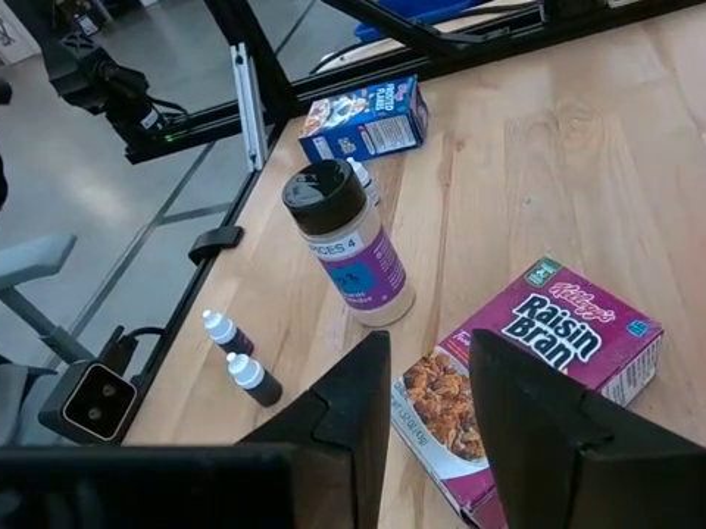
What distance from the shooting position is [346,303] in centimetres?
32.4

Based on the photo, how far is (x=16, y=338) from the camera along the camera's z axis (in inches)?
73.55

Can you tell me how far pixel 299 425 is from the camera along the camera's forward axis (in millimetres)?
64

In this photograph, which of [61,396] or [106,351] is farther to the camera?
[106,351]

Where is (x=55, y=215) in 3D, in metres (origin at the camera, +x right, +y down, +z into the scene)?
(-1.834, -0.305, 3.021)

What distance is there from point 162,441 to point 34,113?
4.670 meters

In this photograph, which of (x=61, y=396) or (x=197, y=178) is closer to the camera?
(x=61, y=396)

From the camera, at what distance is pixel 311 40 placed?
3.177m

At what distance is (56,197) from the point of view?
3221mm

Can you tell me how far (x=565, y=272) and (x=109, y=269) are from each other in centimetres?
236.4

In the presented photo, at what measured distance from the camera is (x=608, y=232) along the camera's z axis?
302 mm

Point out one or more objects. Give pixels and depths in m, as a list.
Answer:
- spice can (347, 241): 0.275 m
- purple Raisin Bran box (556, 326): 0.223 m

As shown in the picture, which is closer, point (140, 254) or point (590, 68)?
point (590, 68)

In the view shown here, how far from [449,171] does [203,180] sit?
232.3 cm

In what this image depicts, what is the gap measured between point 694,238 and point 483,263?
0.129 meters

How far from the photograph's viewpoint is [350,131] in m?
0.468

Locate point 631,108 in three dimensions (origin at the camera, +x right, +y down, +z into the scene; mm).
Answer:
(231, -130, 378)

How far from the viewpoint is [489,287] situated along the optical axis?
1.025 ft
